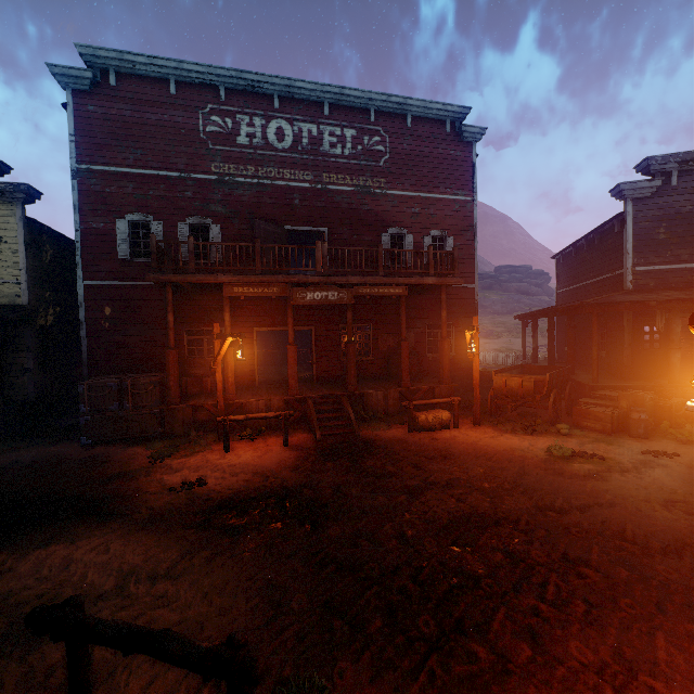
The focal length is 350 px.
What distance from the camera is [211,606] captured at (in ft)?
12.7

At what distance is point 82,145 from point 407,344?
13.2 metres

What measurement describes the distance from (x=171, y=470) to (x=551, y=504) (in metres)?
7.73

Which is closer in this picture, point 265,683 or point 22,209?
point 265,683

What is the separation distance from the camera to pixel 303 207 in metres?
14.1

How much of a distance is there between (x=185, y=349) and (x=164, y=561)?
31.2ft

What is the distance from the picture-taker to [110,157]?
1224 centimetres

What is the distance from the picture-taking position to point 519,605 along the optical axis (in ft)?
12.3

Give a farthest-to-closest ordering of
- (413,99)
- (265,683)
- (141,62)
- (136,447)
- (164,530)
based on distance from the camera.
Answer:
(413,99) → (141,62) → (136,447) → (164,530) → (265,683)

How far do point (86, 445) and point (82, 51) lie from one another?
1293cm

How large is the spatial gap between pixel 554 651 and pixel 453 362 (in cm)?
1337

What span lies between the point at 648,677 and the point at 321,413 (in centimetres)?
951

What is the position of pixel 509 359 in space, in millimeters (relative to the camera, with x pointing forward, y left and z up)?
(27656, -12921, -994)

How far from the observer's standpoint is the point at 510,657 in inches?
125

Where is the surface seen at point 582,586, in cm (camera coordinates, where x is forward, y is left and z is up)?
(402, -273, -277)

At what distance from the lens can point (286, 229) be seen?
45.2 feet

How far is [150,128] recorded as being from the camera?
1253 centimetres

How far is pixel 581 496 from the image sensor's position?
6.10 meters

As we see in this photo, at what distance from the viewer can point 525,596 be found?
3.89m

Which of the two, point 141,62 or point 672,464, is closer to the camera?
point 672,464

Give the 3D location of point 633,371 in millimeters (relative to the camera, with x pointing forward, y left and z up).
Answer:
(12328, -10190, -867)

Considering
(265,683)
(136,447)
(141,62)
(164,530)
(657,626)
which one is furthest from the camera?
(141,62)

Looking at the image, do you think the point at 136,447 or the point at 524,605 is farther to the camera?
the point at 136,447
